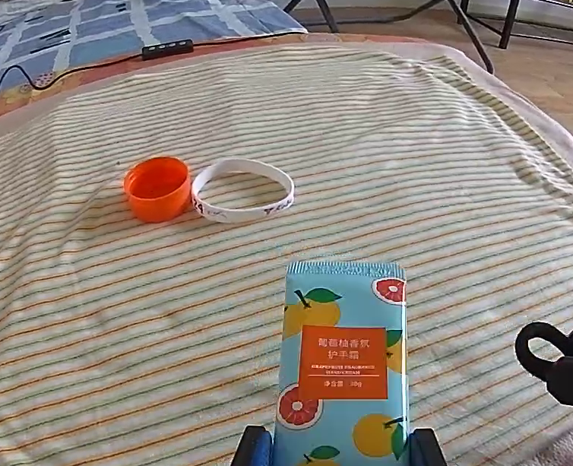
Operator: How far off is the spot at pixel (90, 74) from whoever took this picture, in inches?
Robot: 22.0
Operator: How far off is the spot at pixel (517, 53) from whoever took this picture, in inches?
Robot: 64.4
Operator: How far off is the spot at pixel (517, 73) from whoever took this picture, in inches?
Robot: 57.8
